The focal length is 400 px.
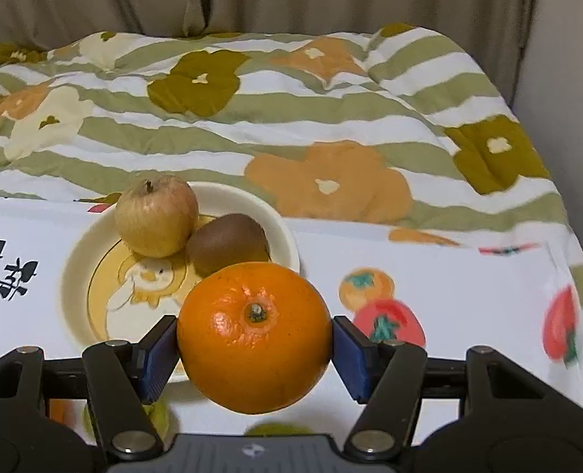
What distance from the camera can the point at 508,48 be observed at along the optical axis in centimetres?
108.0

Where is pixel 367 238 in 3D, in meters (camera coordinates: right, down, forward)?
(0.072, 0.002, 0.382)

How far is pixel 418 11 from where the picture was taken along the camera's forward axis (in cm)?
111.0

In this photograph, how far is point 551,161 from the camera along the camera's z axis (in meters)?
0.98

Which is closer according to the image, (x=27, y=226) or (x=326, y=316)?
(x=326, y=316)

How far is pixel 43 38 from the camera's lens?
49.29 inches

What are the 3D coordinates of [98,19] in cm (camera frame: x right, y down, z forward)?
(-66.0, -76.6, 116.5)

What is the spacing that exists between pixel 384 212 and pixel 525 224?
23.3 centimetres

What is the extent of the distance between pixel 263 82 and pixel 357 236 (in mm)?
570

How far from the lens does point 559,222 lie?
1.800 feet

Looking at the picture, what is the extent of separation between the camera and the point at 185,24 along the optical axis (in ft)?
3.58

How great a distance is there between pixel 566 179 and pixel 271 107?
2.614ft

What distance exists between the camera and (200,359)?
4.61 inches

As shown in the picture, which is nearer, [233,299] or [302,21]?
[233,299]

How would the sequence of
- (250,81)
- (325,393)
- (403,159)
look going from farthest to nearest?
(250,81)
(403,159)
(325,393)

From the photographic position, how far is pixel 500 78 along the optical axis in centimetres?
116.4

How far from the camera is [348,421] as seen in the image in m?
0.26

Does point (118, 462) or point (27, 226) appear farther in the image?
point (27, 226)

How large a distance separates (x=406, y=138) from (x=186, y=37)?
2.697 ft

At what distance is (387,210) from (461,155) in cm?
23.4

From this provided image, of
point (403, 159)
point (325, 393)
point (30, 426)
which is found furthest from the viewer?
point (403, 159)

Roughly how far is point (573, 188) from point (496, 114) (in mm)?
320

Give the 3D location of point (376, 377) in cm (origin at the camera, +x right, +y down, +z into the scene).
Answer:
(2.2, 3.6, 9.9)
